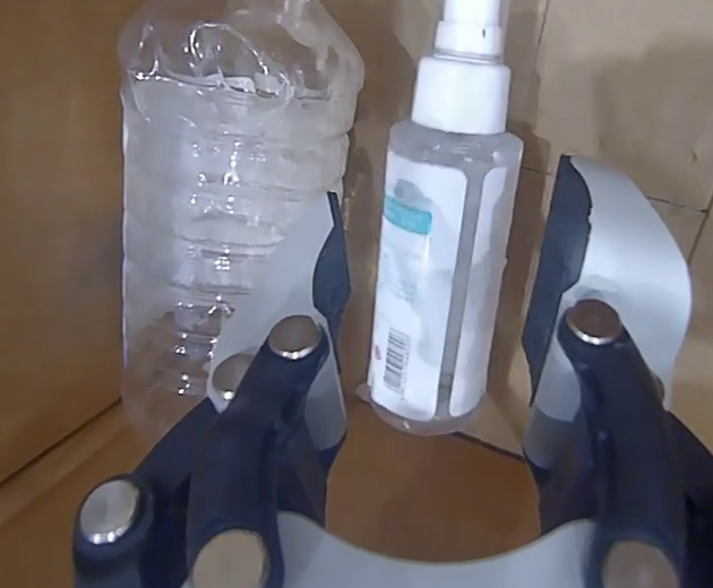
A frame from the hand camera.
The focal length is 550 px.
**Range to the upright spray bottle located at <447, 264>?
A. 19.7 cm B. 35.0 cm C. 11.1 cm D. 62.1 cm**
C

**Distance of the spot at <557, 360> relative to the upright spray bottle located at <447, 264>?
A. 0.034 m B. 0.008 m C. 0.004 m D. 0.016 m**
A

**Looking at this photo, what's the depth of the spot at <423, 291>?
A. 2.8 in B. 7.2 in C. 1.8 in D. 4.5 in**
D

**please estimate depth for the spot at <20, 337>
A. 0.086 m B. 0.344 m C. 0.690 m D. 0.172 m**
D

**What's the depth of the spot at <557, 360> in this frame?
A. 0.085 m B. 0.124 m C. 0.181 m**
A

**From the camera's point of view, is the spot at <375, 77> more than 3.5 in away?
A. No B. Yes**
B

